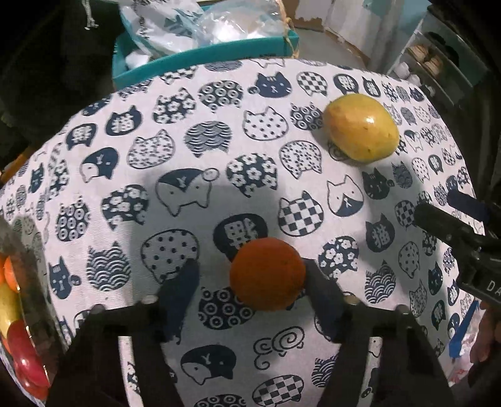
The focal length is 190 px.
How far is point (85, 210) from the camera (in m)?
0.109
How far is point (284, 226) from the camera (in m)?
0.142
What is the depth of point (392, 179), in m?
0.168
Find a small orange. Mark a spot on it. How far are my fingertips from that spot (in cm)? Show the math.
Where the fingertips would meet: pixel (248, 261), depth ≈ 13.1 cm
Small orange: pixel (267, 273), depth ≈ 9.7 cm
Ahead = object depth − fingertip depth = 9.7 − 13.1 = -3.4 cm
Right of the fingertips ≈ 1.0 cm
Down from the fingertips ≈ -0.2 cm
Straight-line distance = √(ahead² + right² + down²) = √((-3.4)² + 1.0² + (-0.2)²) = 3.5 cm
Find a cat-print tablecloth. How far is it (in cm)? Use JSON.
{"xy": [194, 150], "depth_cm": 14.6}
